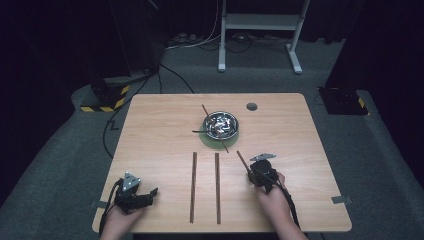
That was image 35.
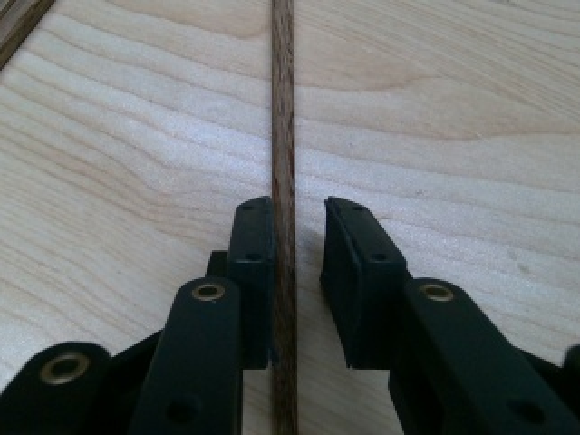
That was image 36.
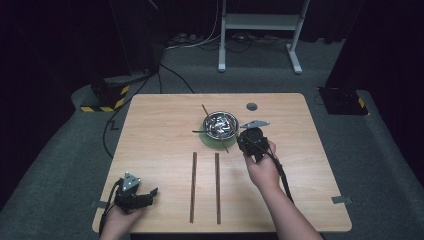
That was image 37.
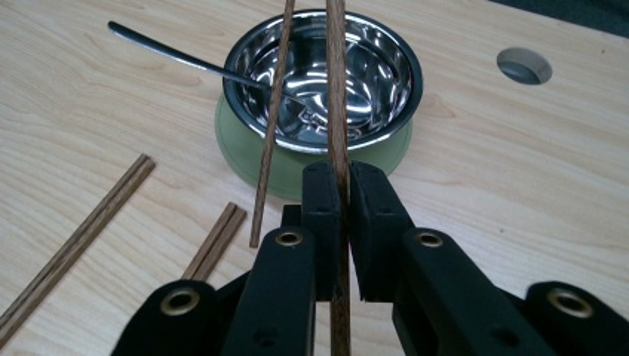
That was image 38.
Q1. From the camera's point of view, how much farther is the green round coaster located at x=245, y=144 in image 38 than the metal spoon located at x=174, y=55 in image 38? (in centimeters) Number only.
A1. 5

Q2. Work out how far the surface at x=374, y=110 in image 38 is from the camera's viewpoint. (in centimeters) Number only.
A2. 25

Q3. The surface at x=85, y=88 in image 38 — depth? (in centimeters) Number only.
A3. 28

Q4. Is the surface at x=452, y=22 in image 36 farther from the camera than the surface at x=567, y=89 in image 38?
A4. No

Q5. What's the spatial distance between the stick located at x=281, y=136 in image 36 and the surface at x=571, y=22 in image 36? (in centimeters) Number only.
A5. 11

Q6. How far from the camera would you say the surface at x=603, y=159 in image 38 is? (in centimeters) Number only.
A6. 25

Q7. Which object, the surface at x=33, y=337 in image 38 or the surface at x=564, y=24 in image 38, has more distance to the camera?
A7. surface at x=564, y=24 in image 38

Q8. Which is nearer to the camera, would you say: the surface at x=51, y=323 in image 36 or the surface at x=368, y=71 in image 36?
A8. surface at x=51, y=323 in image 36

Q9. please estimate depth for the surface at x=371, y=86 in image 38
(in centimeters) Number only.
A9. 26

